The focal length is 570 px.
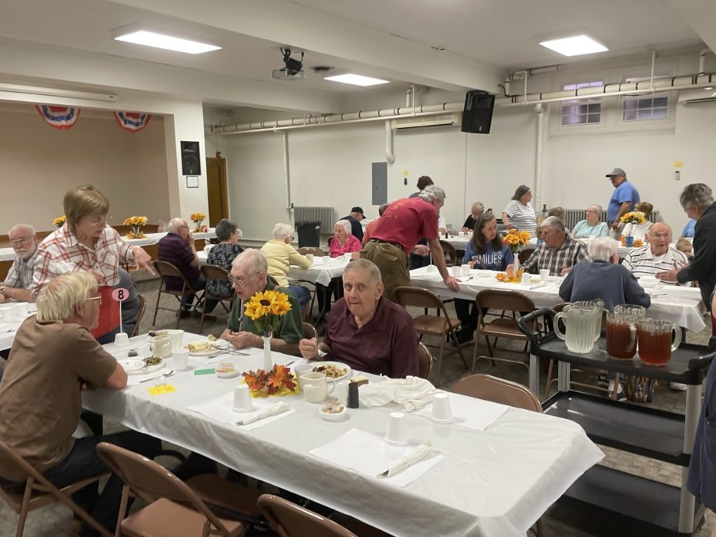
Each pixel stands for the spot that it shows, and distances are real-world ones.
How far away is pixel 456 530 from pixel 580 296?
9.06 ft

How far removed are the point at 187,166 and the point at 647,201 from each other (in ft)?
26.1

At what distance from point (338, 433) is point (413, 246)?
3.18 m

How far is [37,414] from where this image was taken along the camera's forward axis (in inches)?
86.0

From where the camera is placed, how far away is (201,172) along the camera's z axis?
10918 mm

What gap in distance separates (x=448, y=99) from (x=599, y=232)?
4395mm

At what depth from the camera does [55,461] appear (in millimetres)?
2230

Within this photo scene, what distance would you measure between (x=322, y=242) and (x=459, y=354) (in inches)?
326

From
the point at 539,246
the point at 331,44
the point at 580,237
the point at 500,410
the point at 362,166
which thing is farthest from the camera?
the point at 362,166

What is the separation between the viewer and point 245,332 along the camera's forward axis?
3.15 m

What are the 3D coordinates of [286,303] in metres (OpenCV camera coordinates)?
(-0.30, 0.15, 2.40)

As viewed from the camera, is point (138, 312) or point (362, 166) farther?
point (362, 166)

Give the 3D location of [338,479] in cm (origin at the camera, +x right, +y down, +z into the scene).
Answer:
(-6, 65, 176)

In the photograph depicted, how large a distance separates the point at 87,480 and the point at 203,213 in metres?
8.85

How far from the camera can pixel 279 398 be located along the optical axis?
7.69 ft

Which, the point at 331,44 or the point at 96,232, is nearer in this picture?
the point at 96,232

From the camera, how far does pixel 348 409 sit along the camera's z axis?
7.29 feet

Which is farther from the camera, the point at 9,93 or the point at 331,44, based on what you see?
the point at 9,93

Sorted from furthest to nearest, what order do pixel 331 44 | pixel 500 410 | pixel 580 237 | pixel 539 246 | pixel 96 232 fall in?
pixel 580 237, pixel 331 44, pixel 539 246, pixel 96 232, pixel 500 410

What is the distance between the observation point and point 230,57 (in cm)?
770

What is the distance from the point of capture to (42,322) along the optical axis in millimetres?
2258

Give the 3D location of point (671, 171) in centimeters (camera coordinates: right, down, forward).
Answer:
(480, -147, 884)

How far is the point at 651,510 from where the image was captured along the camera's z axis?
2587mm
